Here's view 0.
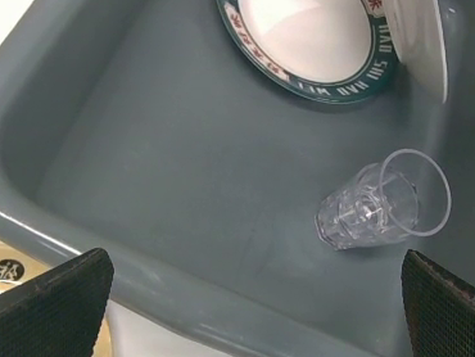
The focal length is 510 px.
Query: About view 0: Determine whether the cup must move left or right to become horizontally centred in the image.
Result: left
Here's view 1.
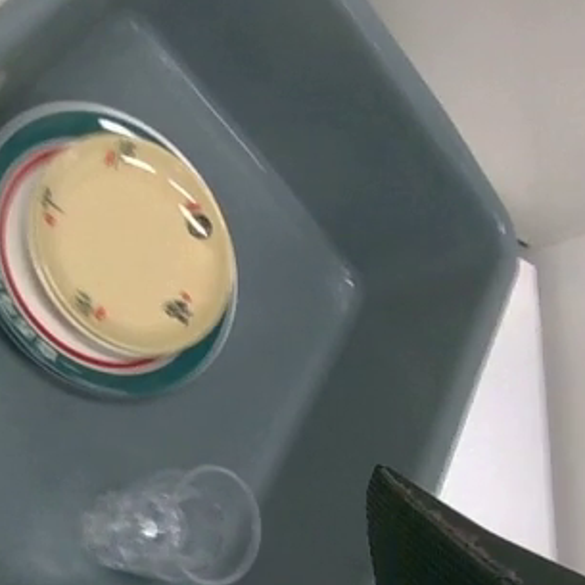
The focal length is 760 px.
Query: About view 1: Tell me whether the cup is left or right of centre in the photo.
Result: left
